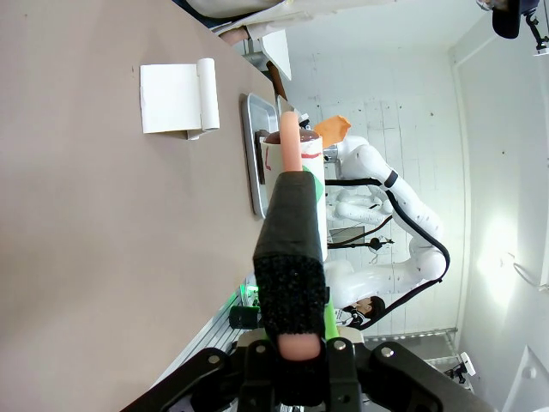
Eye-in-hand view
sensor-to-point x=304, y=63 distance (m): 3.61
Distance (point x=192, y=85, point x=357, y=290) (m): 0.83
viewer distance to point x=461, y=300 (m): 3.62
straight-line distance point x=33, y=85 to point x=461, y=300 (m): 4.60
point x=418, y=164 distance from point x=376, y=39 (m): 1.60
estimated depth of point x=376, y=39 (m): 3.17
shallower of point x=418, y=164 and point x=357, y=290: point x=357, y=290
